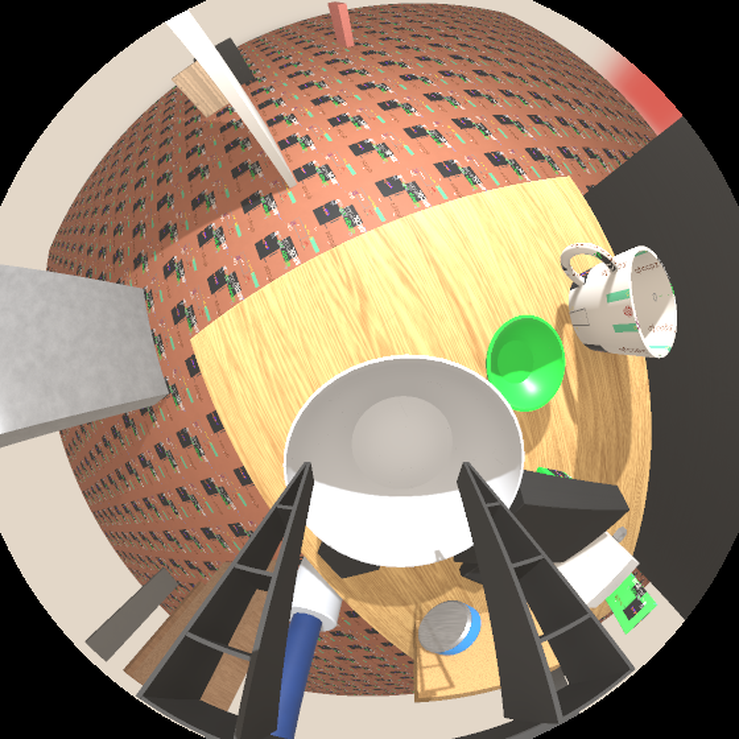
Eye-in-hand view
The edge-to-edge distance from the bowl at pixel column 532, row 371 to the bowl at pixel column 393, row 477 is 21 mm.
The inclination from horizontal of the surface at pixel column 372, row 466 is 0 degrees.
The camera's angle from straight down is 7 degrees.
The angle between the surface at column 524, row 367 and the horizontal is 1 degree.
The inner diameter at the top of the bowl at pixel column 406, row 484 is 162 mm.
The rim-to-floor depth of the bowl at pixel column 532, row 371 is 25 mm.
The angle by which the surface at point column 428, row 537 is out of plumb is 22 degrees.
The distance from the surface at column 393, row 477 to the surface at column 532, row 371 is 165 mm.
